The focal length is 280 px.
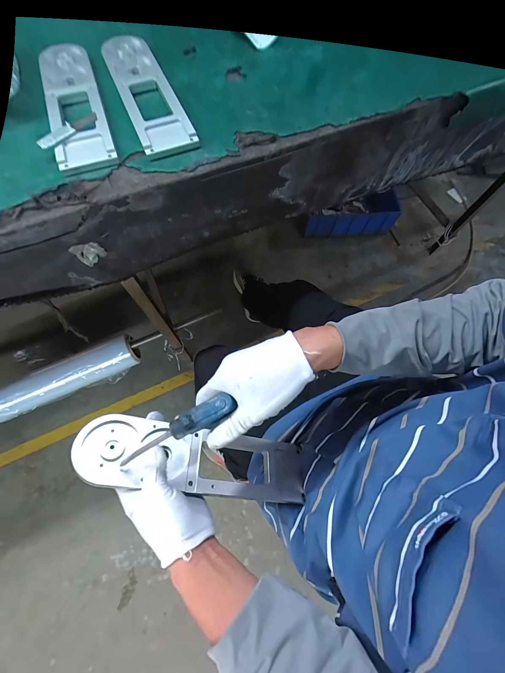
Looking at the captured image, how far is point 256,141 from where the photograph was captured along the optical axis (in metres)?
0.404

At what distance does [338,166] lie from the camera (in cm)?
49.1

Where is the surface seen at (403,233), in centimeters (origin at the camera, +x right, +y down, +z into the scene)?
(63.7, -43.4, 116.2)

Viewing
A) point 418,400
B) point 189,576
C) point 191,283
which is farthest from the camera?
point 191,283

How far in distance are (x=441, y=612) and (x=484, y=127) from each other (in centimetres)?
75.2

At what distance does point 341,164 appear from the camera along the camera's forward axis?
1.606 feet

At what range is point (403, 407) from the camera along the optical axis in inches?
13.15

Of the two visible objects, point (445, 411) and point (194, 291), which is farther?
point (194, 291)

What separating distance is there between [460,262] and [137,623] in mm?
1671

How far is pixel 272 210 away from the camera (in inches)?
20.99

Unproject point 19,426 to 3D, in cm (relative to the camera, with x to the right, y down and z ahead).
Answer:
(-76.4, 29.6, 90.6)

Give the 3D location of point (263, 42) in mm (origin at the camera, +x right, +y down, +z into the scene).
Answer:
(18, -475, 446)

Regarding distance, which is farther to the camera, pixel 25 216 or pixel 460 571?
pixel 25 216

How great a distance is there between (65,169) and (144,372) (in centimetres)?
73.4

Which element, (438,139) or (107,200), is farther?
(438,139)

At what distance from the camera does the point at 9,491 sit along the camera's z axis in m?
0.847

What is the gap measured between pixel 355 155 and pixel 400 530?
1.801ft

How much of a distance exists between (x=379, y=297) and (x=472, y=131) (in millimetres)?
656

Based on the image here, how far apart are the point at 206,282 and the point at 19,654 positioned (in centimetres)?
122.1

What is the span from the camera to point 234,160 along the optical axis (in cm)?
39.8

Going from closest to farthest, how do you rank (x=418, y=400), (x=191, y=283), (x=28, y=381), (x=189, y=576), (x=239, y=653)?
1. (x=239, y=653)
2. (x=189, y=576)
3. (x=418, y=400)
4. (x=28, y=381)
5. (x=191, y=283)

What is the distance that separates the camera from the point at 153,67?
1.425 feet

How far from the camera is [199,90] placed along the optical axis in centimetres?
43.7
